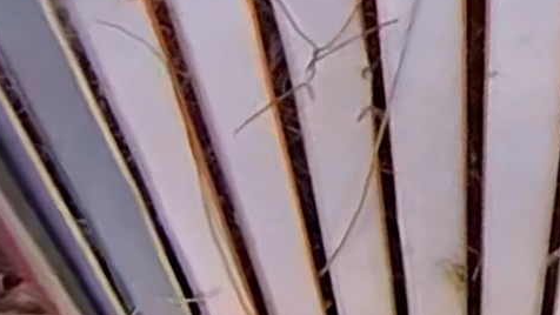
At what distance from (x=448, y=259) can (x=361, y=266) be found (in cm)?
11.7

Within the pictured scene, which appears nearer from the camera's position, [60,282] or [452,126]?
[452,126]

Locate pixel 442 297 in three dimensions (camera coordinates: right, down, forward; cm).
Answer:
(22.5, 19.5, 126.6)

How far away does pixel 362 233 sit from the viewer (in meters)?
1.168

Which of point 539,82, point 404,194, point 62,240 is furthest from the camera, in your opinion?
point 62,240

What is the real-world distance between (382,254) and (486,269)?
141mm

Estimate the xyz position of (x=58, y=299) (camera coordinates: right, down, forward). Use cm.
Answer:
(-31.1, 20.0, 135.0)

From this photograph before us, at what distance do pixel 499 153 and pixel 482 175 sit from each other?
0.043m

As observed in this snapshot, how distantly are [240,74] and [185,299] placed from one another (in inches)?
18.91

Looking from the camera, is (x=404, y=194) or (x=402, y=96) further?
(x=404, y=194)

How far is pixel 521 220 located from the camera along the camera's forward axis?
110.3cm

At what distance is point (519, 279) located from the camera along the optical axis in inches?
48.07

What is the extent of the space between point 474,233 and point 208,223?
1.124 ft

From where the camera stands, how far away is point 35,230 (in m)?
1.236

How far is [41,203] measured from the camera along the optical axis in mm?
1235

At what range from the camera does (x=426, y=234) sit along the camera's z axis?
1161 mm

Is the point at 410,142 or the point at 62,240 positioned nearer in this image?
the point at 410,142

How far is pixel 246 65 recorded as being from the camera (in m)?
0.980

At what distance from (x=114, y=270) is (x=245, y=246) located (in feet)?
0.671

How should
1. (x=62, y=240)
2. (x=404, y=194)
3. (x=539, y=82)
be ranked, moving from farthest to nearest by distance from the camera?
(x=62, y=240) > (x=404, y=194) > (x=539, y=82)

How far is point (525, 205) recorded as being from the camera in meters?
1.071

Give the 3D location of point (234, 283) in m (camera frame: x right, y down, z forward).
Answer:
(-0.063, 0.181, 1.339)

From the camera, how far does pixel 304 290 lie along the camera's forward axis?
52.18 inches
